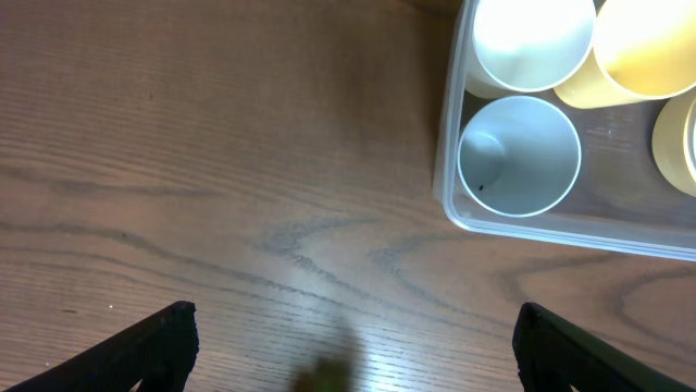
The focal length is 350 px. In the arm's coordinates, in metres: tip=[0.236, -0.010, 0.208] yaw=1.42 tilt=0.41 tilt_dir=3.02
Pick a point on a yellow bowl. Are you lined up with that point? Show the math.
Yellow bowl: at (672, 136)
Spot straight below the gripper: (352, 223)
Gap right in the picture ≈ 0.247 m
Gap up in the picture ≈ 0.074 m
Picture right, in the arm's axes = (cos(yaw), sin(yaw)) = (cos(1.42), sin(1.42)) = (0.150, 0.989)
Picture up, in the arm's axes = (-sin(yaw), cos(yaw)) = (-0.989, 0.150)
Move = gap right × picture right + gap up × picture up = 0.247 × (0.150, 0.989) + 0.074 × (-0.989, 0.150) = (-0.036, 0.255) m
Goal = tip + move = (0.236, -0.010) + (-0.036, 0.255) = (0.200, 0.245) m
Length of the move = √((-0.036)² + 0.255²) = 0.258 m
Lined up (within 0.02 m)? 0.258 ≥ 0.02, so no
